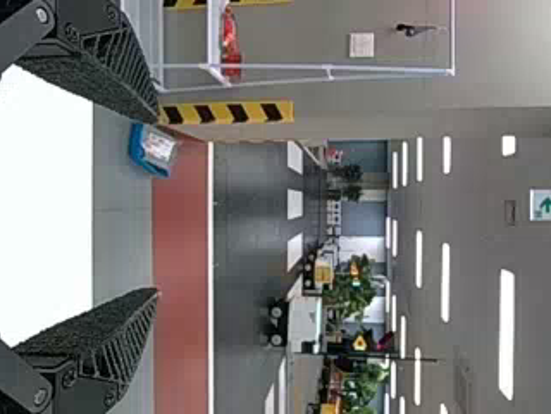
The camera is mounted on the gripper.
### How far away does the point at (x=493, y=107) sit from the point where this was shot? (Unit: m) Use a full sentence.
The point at (x=493, y=107) has a depth from the camera of 1.76 meters.

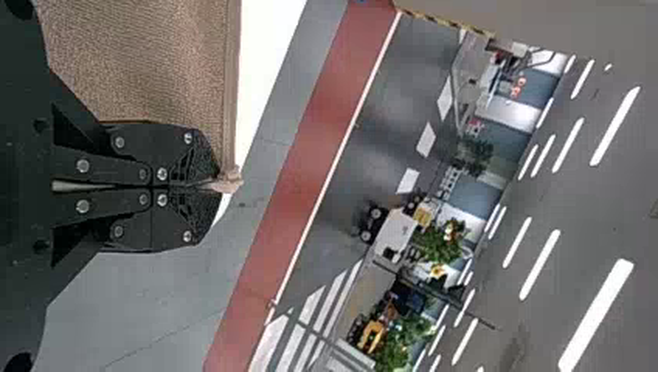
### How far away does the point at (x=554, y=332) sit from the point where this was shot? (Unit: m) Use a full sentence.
The point at (x=554, y=332) has a depth from the camera of 3.82 meters.

